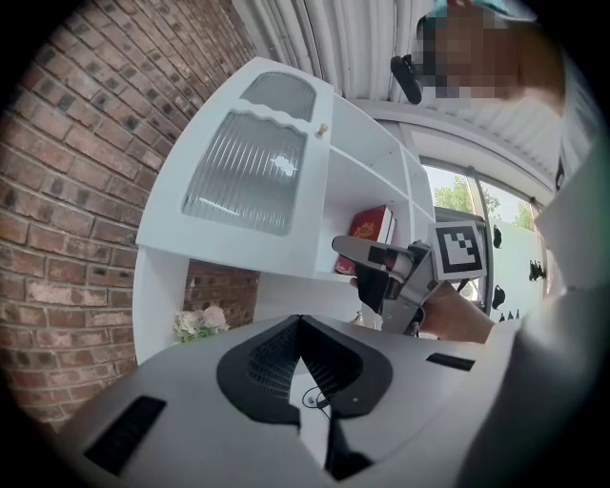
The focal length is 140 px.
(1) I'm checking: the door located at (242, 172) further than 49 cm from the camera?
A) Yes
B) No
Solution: B) No
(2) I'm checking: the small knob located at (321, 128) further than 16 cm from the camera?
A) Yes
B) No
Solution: A) Yes
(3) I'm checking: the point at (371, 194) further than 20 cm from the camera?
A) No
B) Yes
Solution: B) Yes
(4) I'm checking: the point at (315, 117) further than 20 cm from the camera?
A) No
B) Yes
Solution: B) Yes
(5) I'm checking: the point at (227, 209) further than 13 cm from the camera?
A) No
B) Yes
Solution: B) Yes
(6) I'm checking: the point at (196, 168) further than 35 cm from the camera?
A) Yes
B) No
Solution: B) No
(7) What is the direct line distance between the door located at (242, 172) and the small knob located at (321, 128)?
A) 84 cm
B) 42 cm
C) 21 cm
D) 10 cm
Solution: C) 21 cm
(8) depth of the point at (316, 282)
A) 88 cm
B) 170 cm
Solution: A) 88 cm
